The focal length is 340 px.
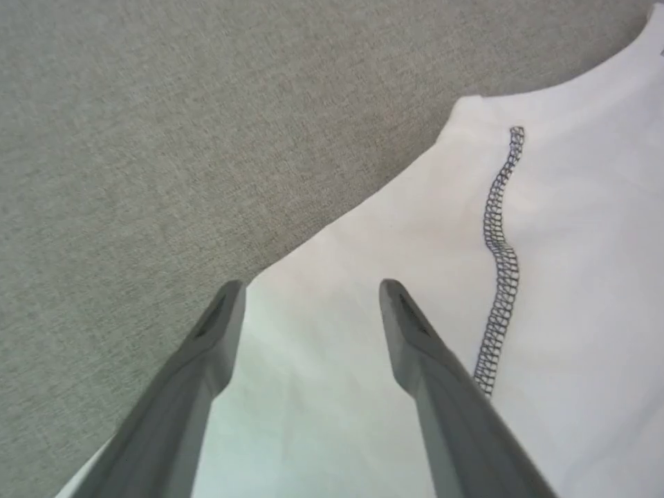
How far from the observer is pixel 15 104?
0.413ft

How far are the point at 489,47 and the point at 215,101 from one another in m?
0.124

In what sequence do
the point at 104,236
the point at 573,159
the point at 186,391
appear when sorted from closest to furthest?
the point at 186,391
the point at 104,236
the point at 573,159

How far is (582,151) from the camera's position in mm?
146

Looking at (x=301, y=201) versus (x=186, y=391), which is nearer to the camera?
(x=186, y=391)

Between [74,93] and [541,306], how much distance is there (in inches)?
8.00

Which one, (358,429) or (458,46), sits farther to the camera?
(458,46)

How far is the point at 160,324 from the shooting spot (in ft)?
0.403

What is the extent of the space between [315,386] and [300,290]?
3.5cm

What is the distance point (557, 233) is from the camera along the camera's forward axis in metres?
0.139

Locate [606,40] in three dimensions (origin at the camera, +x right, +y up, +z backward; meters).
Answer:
(0.137, 0.104, -0.161)

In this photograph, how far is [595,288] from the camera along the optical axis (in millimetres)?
138

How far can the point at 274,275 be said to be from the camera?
0.416ft

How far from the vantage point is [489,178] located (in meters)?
0.140

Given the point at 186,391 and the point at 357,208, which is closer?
the point at 186,391

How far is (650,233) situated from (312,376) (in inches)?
6.20

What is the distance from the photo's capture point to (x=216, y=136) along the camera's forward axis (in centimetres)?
13.1

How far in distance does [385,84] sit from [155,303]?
127mm

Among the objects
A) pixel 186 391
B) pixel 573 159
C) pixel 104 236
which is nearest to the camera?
pixel 186 391

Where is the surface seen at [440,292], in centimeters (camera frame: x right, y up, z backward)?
(4.1, -1.7, -13.0)

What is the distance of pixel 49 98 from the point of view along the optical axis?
127 mm

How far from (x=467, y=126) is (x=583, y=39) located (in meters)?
0.088

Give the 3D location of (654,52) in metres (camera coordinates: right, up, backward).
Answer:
(0.154, 0.094, -0.152)
